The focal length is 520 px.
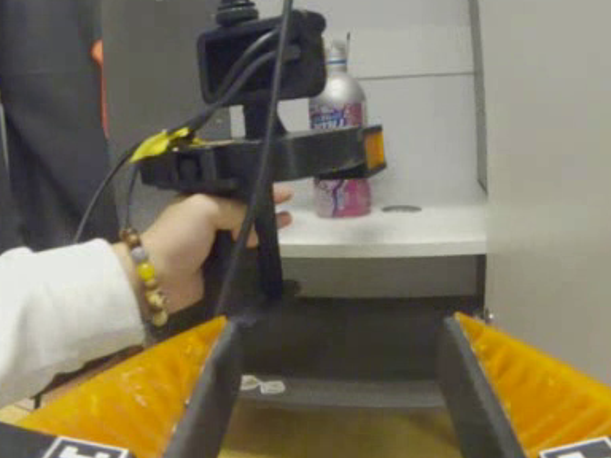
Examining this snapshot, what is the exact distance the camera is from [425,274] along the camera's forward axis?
762 millimetres

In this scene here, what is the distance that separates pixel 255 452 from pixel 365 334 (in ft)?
0.78

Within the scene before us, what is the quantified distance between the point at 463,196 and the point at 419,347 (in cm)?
22.7

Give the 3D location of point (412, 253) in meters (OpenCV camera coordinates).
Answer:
(0.095, 0.027, 0.450)

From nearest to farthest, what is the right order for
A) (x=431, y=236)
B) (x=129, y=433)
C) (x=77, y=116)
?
(x=129, y=433) < (x=431, y=236) < (x=77, y=116)

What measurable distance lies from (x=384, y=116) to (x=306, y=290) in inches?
12.98

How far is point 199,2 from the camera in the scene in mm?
611

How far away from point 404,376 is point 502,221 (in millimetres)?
274

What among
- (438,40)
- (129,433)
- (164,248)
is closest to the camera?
(129,433)

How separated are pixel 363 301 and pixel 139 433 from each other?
0.70m

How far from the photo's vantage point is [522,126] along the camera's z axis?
12.77 inches

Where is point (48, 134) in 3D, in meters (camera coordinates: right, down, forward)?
(-0.595, -0.219, 1.057)

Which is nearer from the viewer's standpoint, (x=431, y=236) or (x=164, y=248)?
(x=164, y=248)

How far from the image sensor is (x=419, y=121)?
2.248 feet

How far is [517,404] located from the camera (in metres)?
0.10

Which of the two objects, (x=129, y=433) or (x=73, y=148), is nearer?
(x=129, y=433)

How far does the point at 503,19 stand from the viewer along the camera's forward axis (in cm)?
32.4

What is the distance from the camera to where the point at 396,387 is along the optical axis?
22.03 inches

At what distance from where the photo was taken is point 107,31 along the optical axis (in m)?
0.44

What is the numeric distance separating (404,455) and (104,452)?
0.62m

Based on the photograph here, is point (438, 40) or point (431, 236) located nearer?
point (431, 236)

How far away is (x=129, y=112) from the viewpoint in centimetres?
49.2

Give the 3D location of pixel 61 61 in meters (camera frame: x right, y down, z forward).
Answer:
(-0.561, -0.400, 1.003)
